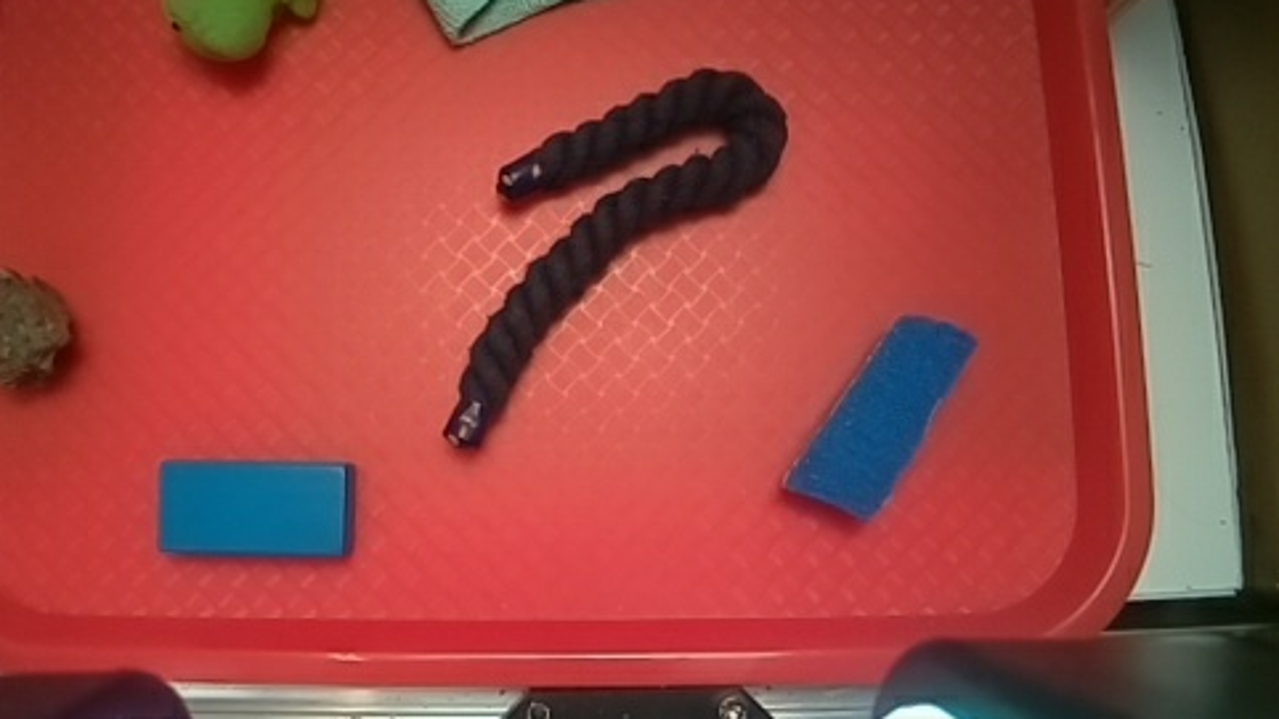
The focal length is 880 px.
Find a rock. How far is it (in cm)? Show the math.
Location: (19, 327)
Endpoints: (13, 272), (27, 385)
Apparent span = √((27 − 13)² + (385 − 272)²) = 114 px
True span ≈ 3.9 cm
Distance from the camera = focal length × true span / apparent span = 880 × 3.9 / 114 = 30.1 cm
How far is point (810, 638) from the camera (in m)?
0.284
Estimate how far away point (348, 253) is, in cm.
31.3
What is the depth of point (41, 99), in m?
0.325
